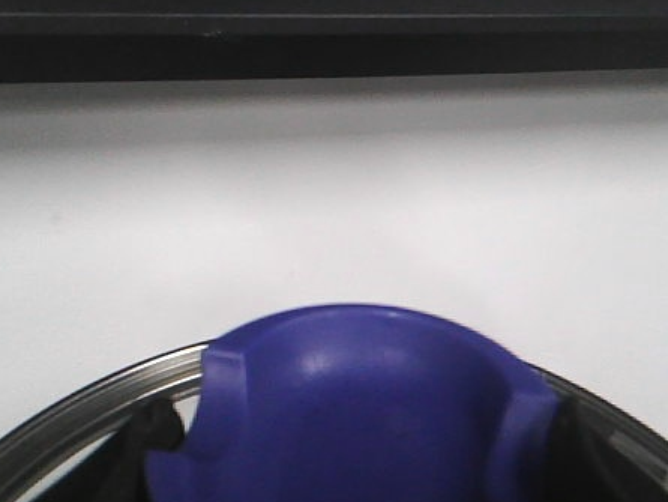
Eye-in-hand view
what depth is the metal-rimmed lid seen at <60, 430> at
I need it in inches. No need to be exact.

6 in

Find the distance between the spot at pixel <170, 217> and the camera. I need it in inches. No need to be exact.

13 in

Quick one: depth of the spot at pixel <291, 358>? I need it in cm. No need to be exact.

12 cm

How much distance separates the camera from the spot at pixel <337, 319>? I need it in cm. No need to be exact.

13 cm

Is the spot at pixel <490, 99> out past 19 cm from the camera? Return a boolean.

True

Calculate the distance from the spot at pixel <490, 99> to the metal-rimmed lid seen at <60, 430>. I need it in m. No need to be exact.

0.26 m

